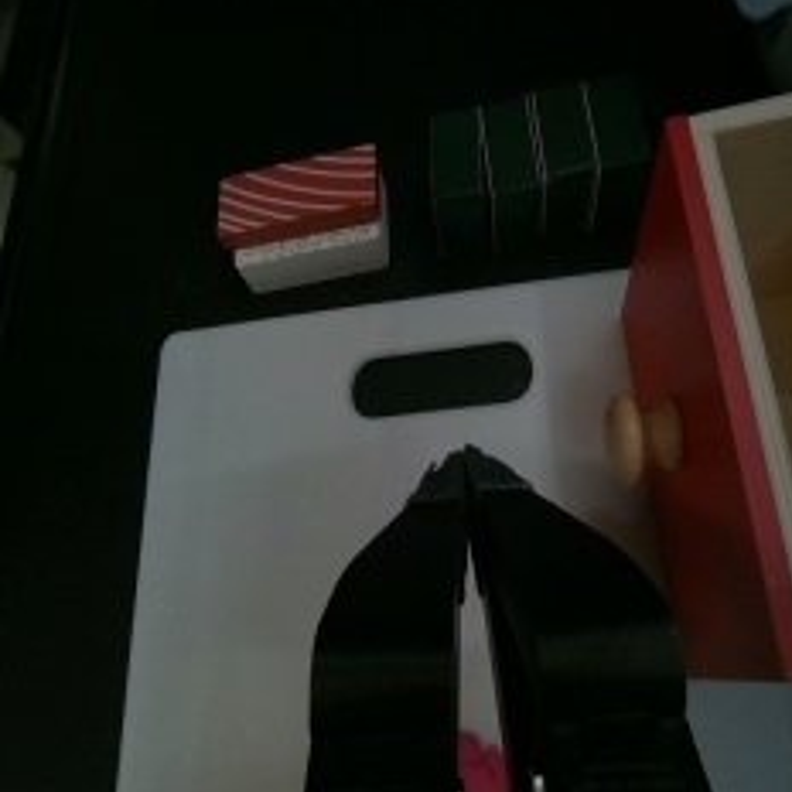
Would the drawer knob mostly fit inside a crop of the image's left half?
No
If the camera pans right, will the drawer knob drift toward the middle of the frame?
Yes
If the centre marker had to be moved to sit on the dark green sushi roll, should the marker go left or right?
Right
